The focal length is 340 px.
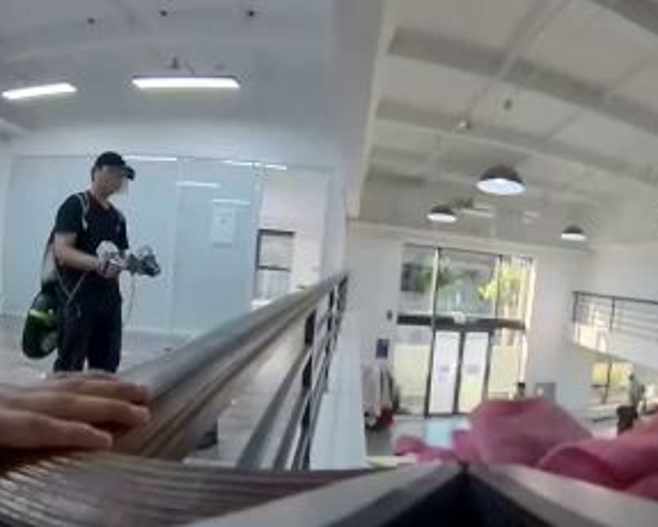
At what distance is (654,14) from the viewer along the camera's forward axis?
181.6 centimetres

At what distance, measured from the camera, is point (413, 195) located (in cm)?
720.9

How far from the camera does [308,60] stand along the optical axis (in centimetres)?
402.9

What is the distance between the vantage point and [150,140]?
472.5cm

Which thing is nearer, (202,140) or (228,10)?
(228,10)

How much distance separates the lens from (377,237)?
7484 mm

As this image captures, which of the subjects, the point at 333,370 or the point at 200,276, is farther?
the point at 200,276

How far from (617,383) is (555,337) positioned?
88.05 inches

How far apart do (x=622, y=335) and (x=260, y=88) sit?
7677mm

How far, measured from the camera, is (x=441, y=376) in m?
7.437

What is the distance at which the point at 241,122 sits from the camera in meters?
4.672

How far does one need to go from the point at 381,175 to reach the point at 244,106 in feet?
11.386

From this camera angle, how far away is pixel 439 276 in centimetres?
728.2

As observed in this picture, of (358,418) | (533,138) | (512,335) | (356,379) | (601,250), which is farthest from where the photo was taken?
(512,335)

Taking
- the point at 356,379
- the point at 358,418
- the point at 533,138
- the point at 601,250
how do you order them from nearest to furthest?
1. the point at 358,418
2. the point at 356,379
3. the point at 533,138
4. the point at 601,250

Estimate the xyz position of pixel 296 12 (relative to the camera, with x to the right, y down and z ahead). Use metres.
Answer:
(-0.491, -2.600, 3.354)

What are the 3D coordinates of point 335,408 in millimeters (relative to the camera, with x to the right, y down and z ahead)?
(9, 1015, 2347)

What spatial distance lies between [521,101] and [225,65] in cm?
389.8

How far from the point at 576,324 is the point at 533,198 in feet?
10.358

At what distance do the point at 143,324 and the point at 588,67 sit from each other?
6.356 m

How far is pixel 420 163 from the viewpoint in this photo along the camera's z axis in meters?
6.502

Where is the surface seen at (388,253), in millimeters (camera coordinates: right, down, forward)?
(1270, -237, 7471)

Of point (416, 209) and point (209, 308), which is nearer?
point (209, 308)
